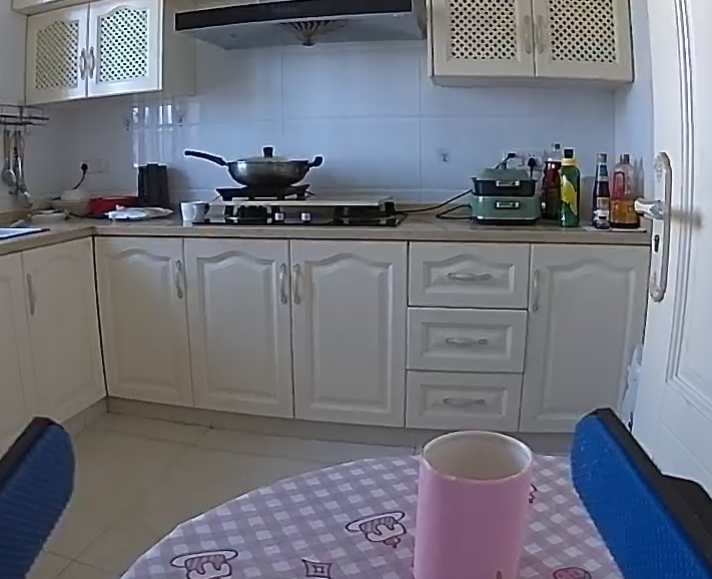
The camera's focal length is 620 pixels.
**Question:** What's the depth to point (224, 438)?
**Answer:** Estimated at 2.227 m.

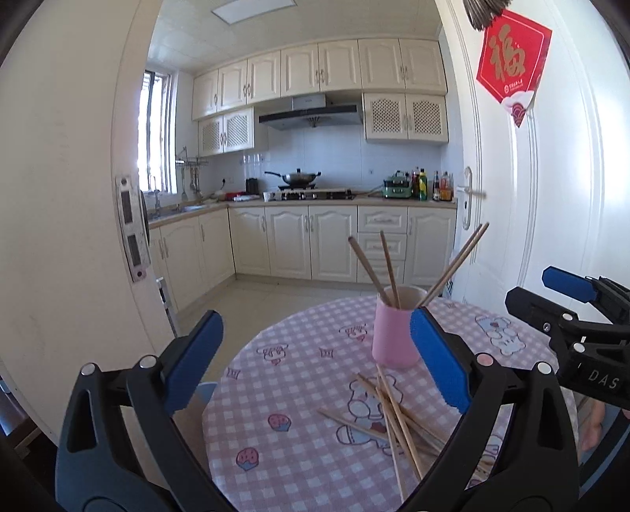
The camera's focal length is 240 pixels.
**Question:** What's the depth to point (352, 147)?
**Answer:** Estimated at 2.272 m.

